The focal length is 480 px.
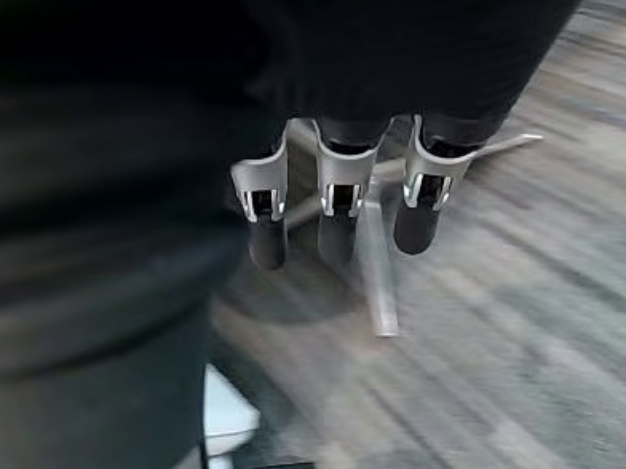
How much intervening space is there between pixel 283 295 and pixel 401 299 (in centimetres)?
23.6

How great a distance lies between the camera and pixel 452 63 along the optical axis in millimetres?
66

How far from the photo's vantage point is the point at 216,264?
0.062 meters

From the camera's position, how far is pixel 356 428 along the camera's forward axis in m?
0.686

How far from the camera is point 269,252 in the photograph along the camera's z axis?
16.7 centimetres

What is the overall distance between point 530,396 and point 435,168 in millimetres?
531

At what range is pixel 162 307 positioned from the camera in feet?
0.190

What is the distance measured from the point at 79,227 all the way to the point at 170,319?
16 mm

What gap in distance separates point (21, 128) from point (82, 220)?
0.010m

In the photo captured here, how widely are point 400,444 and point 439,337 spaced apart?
15.8 centimetres

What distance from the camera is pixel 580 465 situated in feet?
1.691

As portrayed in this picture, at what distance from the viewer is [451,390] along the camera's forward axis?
2.050ft

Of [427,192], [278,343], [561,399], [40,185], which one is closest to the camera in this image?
[40,185]

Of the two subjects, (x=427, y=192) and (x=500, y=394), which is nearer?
(x=427, y=192)

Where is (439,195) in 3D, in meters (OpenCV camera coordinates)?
(0.040, -0.012, 0.156)

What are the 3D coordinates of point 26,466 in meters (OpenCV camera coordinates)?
(-0.035, 0.028, 0.055)

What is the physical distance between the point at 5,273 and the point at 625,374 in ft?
2.046

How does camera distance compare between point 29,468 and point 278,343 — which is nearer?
point 29,468

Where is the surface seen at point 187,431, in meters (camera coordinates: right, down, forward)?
(-0.018, 0.029, 0.067)

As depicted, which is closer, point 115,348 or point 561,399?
point 115,348

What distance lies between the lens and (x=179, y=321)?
62 mm

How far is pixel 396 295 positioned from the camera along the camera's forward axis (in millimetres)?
712

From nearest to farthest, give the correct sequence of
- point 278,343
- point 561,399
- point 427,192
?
point 427,192
point 561,399
point 278,343
